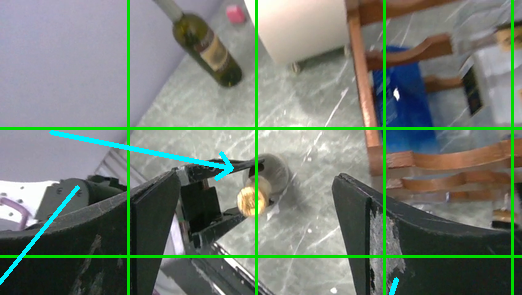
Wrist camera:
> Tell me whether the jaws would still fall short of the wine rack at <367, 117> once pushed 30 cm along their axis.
Nope
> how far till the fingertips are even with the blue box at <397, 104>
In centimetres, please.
~25.0 cm
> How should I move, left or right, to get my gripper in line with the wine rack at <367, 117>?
Right
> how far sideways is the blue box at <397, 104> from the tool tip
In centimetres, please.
21.9 cm to the right
